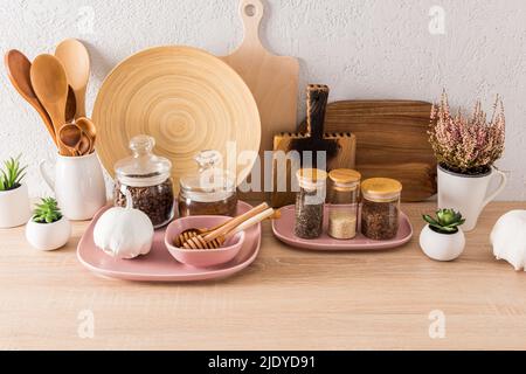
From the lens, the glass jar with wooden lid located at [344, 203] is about 141.2 centimetres away.
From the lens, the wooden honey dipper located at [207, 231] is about 132.0 centimetres away.
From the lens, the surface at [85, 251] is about 132.9 centimetres away.
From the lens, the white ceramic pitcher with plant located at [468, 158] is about 137.0 centimetres away.
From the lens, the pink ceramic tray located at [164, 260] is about 131.6 centimetres away.
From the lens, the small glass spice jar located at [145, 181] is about 136.2 centimetres away.
